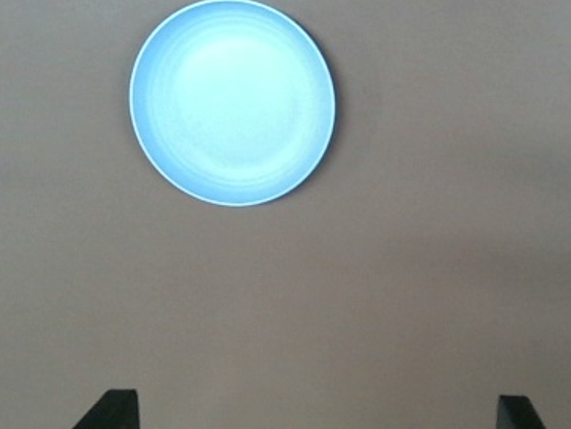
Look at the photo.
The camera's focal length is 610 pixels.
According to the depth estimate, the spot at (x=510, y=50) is 56.5 centimetres from the camera.
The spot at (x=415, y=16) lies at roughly 57.0 centimetres from the camera.
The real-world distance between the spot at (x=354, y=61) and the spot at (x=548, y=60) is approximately 19.0 centimetres.
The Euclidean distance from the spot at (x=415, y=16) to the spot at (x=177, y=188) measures 29.8 centimetres.
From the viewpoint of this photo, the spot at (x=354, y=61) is 58.9 centimetres away.
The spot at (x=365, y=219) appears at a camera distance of 63.0 centimetres.
